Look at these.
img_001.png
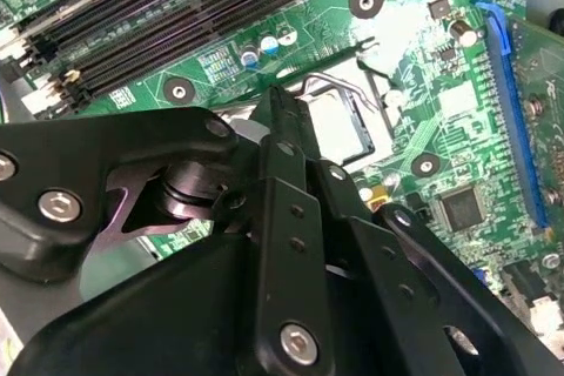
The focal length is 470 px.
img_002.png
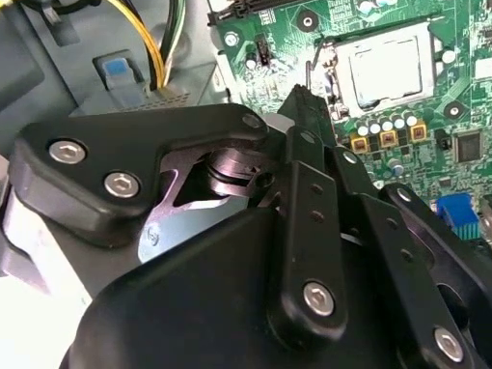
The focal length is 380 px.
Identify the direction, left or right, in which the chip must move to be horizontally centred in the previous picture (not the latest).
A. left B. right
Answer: A
